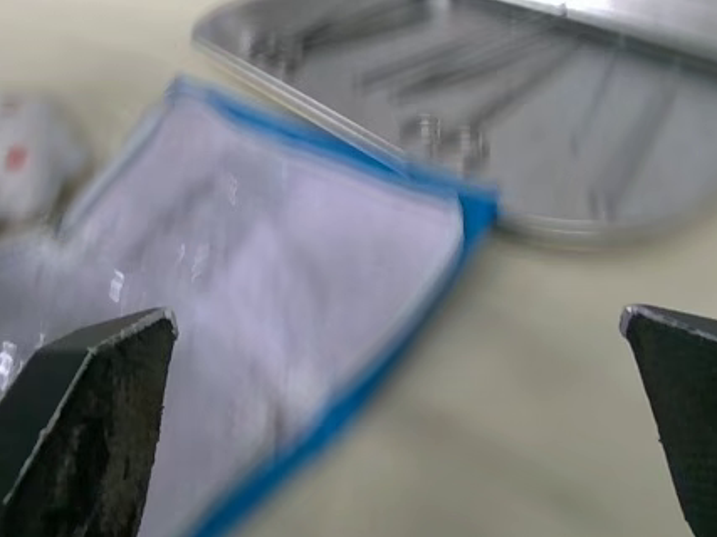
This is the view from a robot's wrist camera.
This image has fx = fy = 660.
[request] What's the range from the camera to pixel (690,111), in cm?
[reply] Pixel (690,111) sits about 27.1 cm away.
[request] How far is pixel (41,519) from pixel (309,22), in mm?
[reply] Around 380 mm, point to point.
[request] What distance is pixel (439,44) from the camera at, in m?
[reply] It's roughly 0.353 m from the lens.
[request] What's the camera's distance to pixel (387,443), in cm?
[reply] It's roughly 16.1 cm from the lens.
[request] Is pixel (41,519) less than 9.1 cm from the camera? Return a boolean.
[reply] True
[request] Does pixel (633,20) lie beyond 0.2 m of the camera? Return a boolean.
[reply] True
